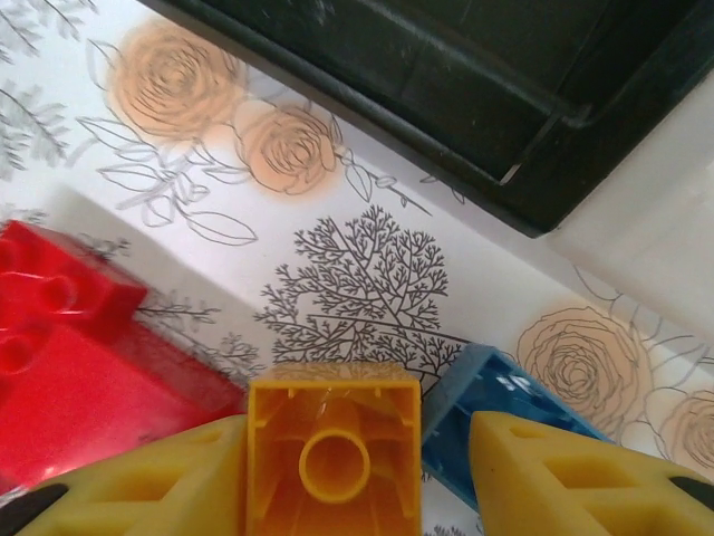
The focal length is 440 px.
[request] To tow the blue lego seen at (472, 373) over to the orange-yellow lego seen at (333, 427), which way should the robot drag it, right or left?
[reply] Left
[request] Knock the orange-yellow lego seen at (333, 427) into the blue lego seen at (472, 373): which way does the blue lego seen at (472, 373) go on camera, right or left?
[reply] Right
